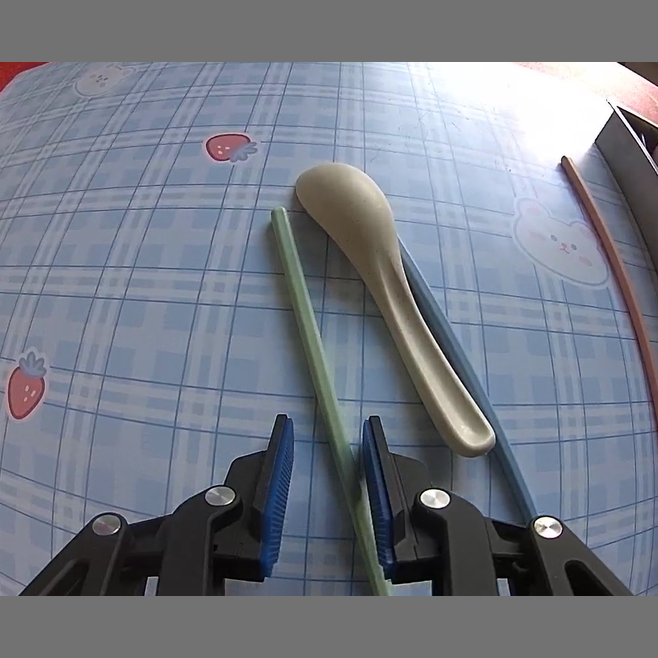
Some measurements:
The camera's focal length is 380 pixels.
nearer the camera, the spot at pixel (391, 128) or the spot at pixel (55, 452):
The spot at pixel (55, 452)
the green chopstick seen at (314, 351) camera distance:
14.0 centimetres
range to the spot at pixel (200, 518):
6.9 centimetres
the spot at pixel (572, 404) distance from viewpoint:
13.9 centimetres
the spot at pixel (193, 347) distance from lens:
14.0 centimetres
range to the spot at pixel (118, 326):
14.1 centimetres
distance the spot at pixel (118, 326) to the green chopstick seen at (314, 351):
8.3 centimetres
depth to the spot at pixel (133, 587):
5.9 centimetres
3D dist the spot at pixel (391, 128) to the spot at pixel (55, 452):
23.7 centimetres
